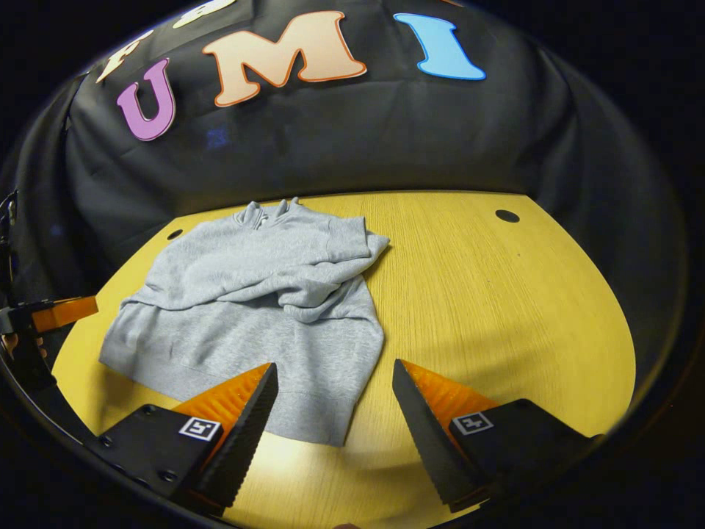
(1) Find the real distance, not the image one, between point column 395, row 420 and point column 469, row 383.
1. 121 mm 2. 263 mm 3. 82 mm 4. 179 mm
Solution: 3
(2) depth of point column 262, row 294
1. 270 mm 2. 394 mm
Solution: 1
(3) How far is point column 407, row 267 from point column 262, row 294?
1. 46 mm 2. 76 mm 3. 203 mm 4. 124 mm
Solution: 3
